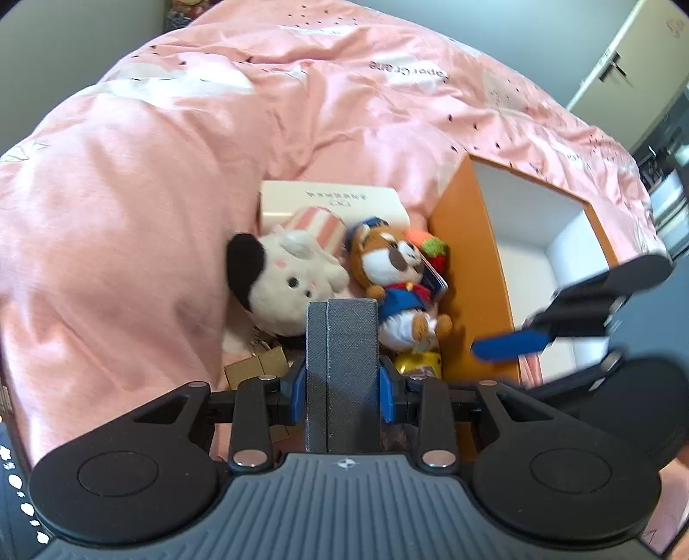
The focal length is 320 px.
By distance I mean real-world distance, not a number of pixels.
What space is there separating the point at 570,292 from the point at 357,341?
0.438 ft

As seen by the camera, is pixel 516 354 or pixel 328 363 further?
pixel 516 354

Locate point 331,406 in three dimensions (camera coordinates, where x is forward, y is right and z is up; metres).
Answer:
(0.131, -0.006, -0.050)

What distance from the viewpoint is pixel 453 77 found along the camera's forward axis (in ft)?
1.857

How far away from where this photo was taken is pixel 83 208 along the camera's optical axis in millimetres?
129

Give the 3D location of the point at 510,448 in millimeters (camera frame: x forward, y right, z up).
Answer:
(59, 37, -36)

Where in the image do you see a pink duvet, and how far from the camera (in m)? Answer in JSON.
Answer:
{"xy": [150, 181], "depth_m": 0.169}

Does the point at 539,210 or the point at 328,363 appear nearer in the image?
the point at 328,363

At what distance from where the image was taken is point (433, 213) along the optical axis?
1.265 ft

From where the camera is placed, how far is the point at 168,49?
0.342 m

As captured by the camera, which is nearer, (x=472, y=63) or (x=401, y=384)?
(x=401, y=384)

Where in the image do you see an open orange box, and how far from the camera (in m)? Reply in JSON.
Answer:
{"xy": [461, 241], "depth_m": 0.306}

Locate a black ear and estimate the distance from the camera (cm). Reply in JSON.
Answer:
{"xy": [246, 266], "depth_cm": 21.9}

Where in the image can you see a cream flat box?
(332, 203)

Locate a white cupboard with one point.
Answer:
(629, 65)

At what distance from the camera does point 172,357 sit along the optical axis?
16.0 cm

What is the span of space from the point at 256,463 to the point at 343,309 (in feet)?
0.293

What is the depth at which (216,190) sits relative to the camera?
0.708ft

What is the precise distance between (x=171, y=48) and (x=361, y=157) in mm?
370

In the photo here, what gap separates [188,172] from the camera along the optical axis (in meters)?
0.196

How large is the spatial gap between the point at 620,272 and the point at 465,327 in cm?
15.8

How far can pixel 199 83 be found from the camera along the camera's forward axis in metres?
0.263
